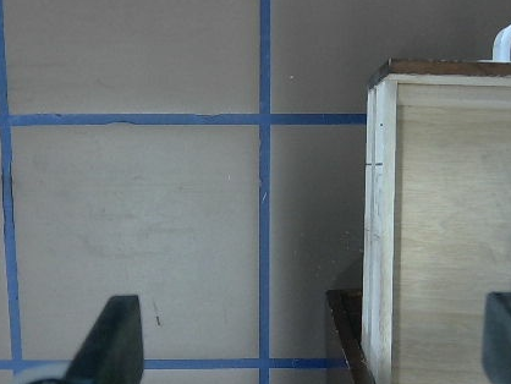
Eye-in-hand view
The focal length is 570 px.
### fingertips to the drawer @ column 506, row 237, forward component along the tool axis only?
256 mm

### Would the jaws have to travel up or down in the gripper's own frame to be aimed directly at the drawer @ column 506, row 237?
down

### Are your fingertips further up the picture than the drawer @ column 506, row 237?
no

